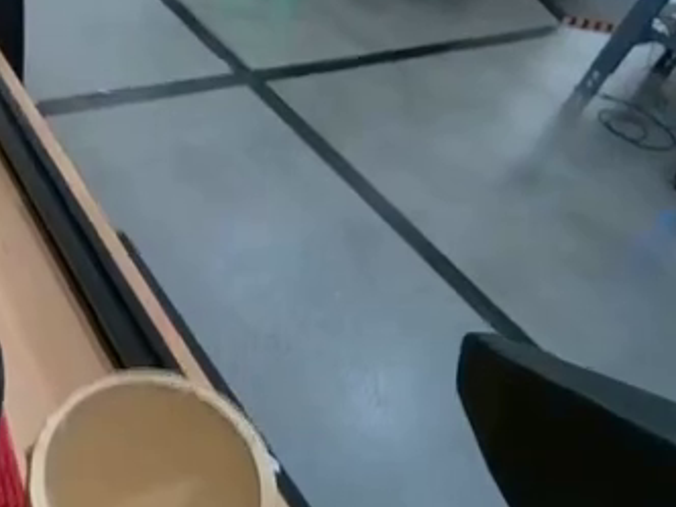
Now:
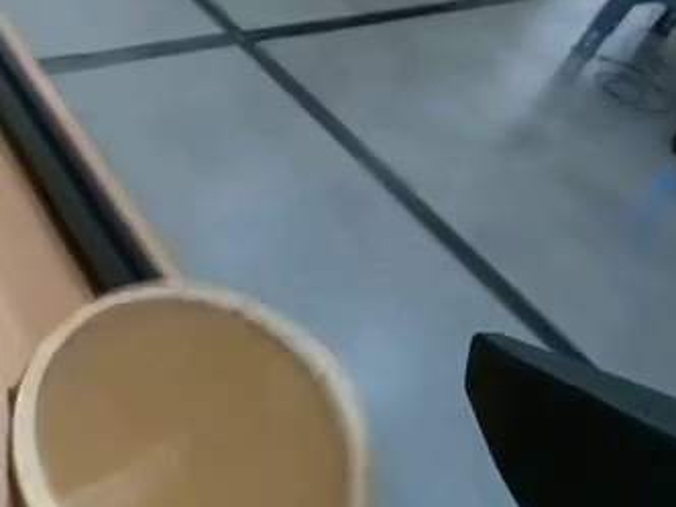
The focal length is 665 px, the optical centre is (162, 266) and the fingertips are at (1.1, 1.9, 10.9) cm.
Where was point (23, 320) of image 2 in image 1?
[49, 381]
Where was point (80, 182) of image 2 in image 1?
[97, 259]
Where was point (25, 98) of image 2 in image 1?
[49, 179]
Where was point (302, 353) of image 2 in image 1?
[236, 421]
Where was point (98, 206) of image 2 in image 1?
[114, 283]
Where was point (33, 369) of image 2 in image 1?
[45, 433]
